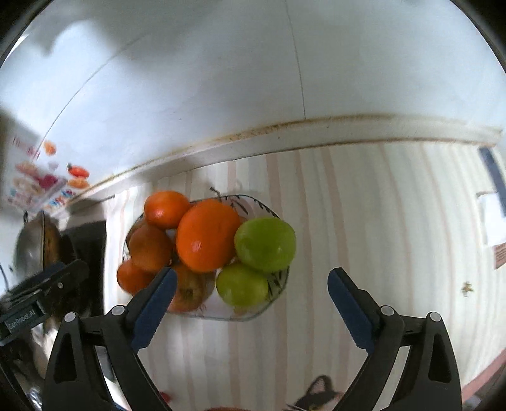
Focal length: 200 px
<question>I'm curious how wide the green apple @ (266, 244) is. Report lengths in centimeters. Digits only.</question>
<answer>5.9</answer>
<question>From this vantage point, how far off is the green apple @ (266, 244), in centimeters? Digits only.</question>
<answer>17.5</answer>
